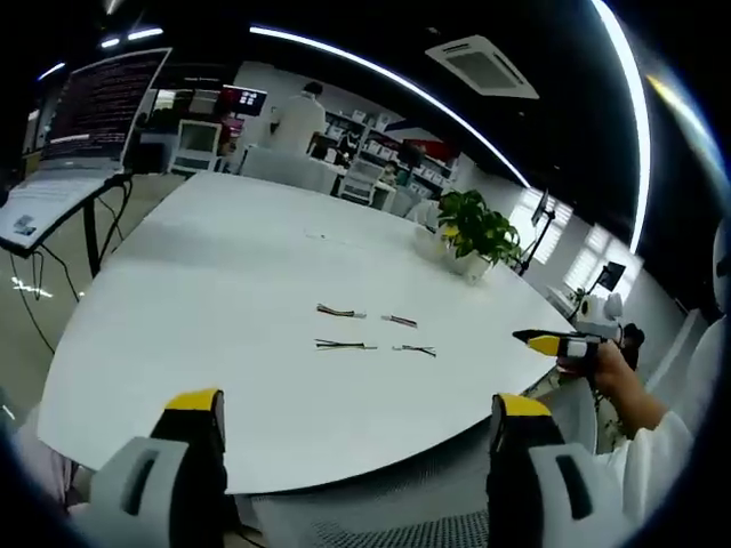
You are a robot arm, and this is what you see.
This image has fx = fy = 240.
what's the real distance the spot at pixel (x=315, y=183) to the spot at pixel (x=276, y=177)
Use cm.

21.0

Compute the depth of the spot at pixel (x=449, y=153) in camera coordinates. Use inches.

233.9

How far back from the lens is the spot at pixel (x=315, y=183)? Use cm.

118.0

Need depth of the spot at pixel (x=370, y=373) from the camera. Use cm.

32.8

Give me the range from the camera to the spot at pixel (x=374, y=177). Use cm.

321.7

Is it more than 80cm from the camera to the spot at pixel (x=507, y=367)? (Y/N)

N.

